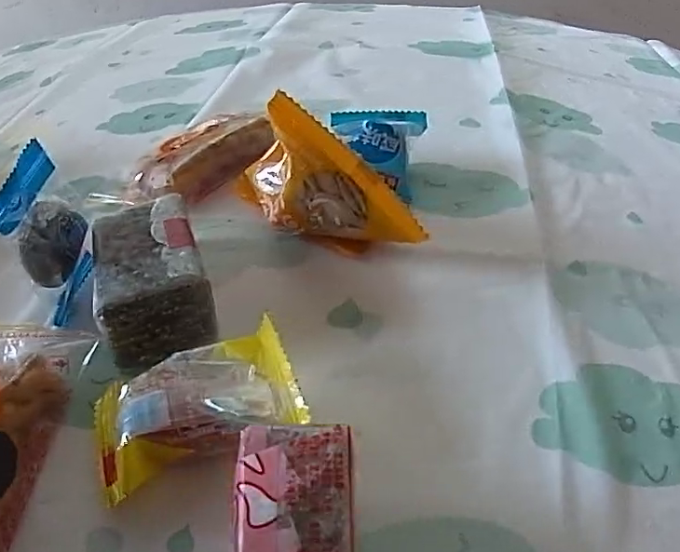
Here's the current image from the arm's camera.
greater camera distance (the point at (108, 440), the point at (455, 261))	the point at (455, 261)
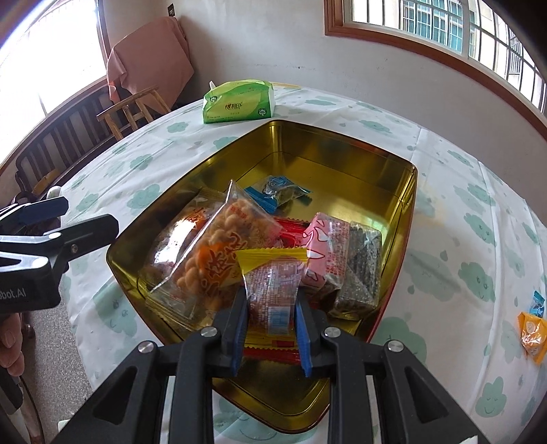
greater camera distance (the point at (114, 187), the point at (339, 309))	the point at (114, 187)
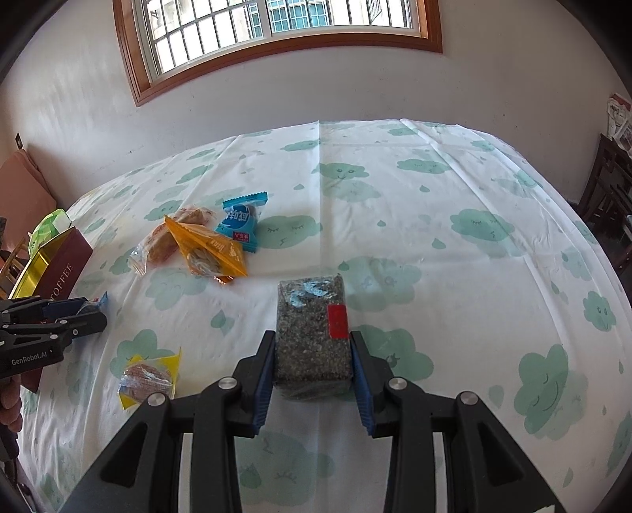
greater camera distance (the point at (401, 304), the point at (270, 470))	the point at (401, 304)
